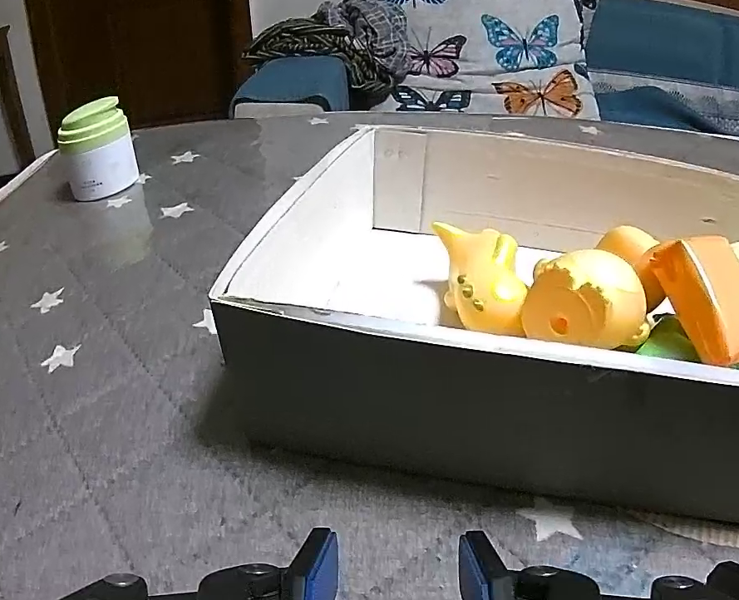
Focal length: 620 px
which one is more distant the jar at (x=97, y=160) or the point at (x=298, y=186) the jar at (x=97, y=160)
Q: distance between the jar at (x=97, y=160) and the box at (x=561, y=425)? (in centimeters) about 43.0 centimeters
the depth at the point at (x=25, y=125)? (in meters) about 2.108 meters
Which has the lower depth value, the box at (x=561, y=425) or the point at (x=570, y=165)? the box at (x=561, y=425)
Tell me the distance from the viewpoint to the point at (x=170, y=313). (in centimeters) about 32.9 centimeters
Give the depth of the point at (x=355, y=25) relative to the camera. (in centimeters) about 146.3 centimeters
